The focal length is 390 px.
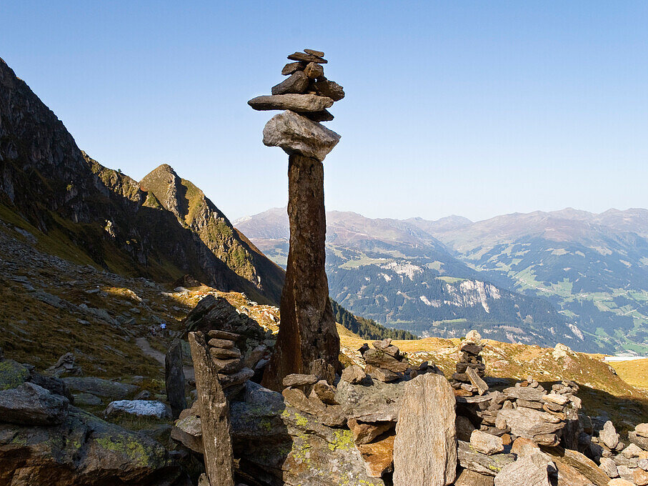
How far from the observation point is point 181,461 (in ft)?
39.7

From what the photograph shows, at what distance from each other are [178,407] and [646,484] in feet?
56.4

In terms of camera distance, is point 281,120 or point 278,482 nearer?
point 278,482

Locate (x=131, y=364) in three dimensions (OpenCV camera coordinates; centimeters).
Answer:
(-1440, 900, 2847)

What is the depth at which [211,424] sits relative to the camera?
10.3 m

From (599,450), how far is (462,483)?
10.3 meters

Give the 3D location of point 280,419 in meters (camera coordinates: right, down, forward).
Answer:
(-1.38, 5.48, 12.16)

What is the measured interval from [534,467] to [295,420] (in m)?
6.42

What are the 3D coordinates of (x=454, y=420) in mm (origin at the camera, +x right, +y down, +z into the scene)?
(3536, 4866, 11028)

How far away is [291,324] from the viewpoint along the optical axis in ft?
64.7

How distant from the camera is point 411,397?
11129 millimetres

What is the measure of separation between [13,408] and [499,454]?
42.3 ft

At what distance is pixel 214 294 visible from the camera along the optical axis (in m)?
63.0

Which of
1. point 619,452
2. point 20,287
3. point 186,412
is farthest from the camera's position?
point 20,287

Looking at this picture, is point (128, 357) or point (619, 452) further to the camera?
point (128, 357)

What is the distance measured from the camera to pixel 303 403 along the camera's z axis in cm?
1262

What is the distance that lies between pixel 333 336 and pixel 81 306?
31566 mm

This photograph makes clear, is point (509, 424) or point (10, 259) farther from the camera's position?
point (10, 259)

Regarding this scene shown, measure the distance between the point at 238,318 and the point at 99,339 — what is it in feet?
38.8

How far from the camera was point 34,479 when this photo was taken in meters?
8.97

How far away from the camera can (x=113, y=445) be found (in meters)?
10.5

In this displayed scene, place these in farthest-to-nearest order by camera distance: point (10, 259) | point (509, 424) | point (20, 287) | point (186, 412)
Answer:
point (10, 259) → point (20, 287) → point (509, 424) → point (186, 412)

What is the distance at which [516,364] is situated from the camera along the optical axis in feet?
163
